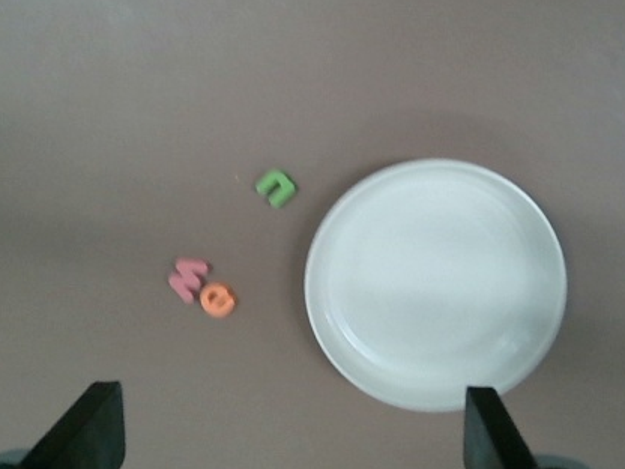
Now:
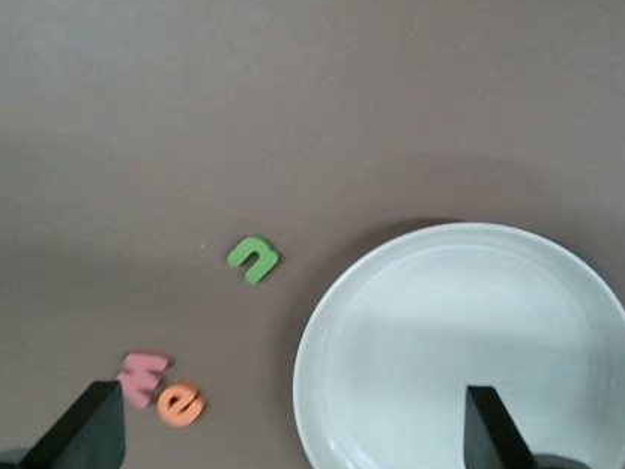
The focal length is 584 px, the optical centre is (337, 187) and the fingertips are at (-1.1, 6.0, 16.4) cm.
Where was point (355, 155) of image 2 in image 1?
[354, 110]
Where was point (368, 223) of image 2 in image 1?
[363, 162]
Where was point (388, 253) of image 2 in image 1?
[377, 186]
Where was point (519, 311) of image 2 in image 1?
[478, 233]
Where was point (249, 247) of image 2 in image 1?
[273, 179]
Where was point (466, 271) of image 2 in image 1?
[438, 200]
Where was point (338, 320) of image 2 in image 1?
[339, 235]
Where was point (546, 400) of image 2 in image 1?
[493, 299]
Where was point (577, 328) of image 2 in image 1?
[520, 247]
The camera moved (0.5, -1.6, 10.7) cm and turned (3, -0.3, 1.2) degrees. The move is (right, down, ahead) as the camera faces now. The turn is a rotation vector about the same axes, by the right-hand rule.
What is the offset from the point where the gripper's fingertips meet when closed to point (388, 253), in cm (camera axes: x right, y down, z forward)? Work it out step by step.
Match in image 1: (377, 186)
Lens distortion: small
Corrected for the turn = (377, 186) rotated by (-3, 0.3, -1.2) degrees = (380, 216)
Shift in y = 216 - 253 = -37 px
Pixels from centre = 216 - 187 = 29 px
Depth = (focal length · move down - pixels from centre · move ahead) / shift = (584 · (-1.6) - 29 · 10.7) / (-37) = (-934.4 - 310.3) / (-37) = -1244.7 / (-37) = 33.6 cm
Right of the camera = (x - centre x) · depth / focal length = (388 - 337) · 33.6 / 584 = 2.9 cm
Down from the camera = (y - centre y) · depth / focal length = (253 - 187) · 33.6 / 584 = 3.8 cm
Offset = (right, down, depth) - fingertips = (2.9, 3.8, 33.6) - (-1.1, 6.0, 16.4) = (4.0, -2.2, 17.2) cm
If I closed now, would that point be between the fingertips? no
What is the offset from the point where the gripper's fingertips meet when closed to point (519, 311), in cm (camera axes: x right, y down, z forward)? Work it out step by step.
Match in image 1: (478, 233)
Lens distortion: small
Corrected for the turn = (478, 233) rotated by (-3, 0.3, -1.2) degrees = (483, 261)
Shift in y = 261 - 311 = -50 px
Pixels from centre = 261 - 187 = 74 px
Depth = (focal length · move down - pixels from centre · move ahead) / shift = (584 · (-1.6) - 74 · 10.7) / (-50) = (-934.4 - 791.8) / (-50) = -1726.2 / (-50) = 34.5 cm
Right of the camera = (x - centre x) · depth / focal length = (519 - 337) · 34.5 / 584 = 10.8 cm
Down from the camera = (y - centre y) · depth / focal length = (311 - 187) · 34.5 / 584 = 7.3 cm
Offset = (right, down, depth) - fingertips = (10.8, 7.3, 34.5) - (-1.1, 6.0, 16.4) = (11.9, 1.3, 18.1) cm
If I closed now, would that point be between the fingertips? no
